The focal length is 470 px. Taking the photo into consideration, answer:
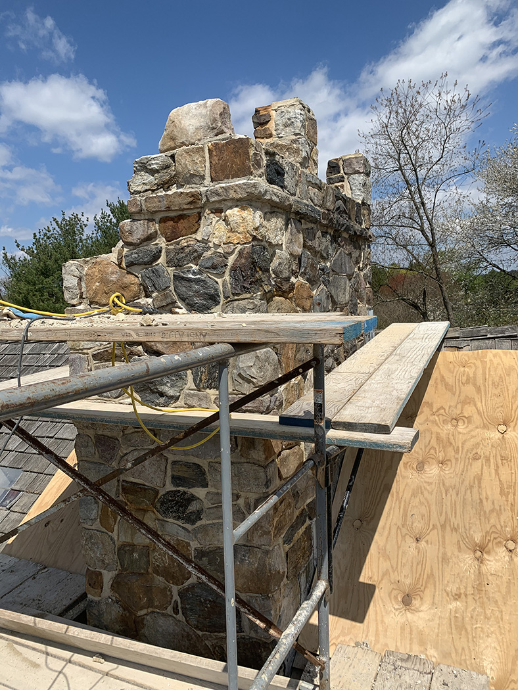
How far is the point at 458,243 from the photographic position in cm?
1248

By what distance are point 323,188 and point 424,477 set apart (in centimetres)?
213

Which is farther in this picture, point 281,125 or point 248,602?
point 281,125

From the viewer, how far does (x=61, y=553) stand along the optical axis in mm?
3721

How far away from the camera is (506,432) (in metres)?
3.18

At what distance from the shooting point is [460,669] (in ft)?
8.00

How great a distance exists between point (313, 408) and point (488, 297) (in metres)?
12.0

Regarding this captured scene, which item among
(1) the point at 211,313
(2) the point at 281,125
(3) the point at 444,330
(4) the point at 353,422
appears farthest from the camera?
(3) the point at 444,330

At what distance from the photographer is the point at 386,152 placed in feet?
43.0

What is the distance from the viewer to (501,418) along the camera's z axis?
3232 mm

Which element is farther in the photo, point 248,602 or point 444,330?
point 444,330

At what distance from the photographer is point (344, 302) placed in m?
3.86

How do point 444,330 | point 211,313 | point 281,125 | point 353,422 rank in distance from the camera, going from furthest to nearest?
point 444,330
point 281,125
point 211,313
point 353,422

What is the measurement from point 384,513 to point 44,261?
17.9 metres

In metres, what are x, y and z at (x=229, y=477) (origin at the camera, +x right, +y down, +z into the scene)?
(-0.08, 0.38, 1.35)

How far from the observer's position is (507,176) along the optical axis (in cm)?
1162

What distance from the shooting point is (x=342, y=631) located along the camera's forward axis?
2.75 metres

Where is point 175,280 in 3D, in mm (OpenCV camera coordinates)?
(-467, -360, 2609)

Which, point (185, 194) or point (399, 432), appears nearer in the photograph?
point (399, 432)

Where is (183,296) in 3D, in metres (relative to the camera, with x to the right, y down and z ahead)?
(-0.42, -0.27, 2.60)

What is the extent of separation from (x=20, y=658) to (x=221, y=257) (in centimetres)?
220

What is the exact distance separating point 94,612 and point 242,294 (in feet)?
7.19

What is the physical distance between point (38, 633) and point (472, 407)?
3004 mm
